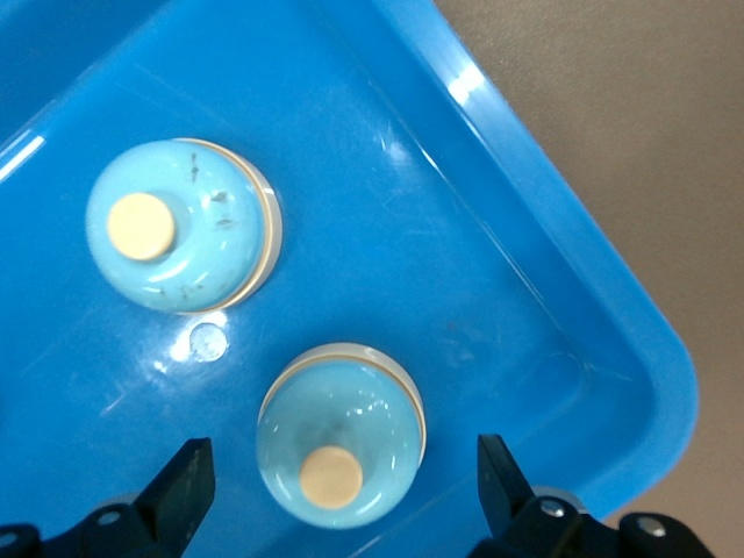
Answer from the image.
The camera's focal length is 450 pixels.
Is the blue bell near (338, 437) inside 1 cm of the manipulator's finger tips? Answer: No
